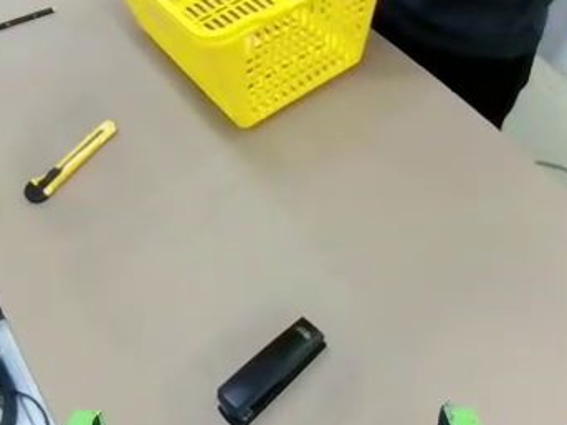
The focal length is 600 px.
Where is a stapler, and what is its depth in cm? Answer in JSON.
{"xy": [270, 371], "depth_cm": 52.7}
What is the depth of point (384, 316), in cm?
58.8
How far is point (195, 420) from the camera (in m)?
0.557
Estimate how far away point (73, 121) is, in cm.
76.8
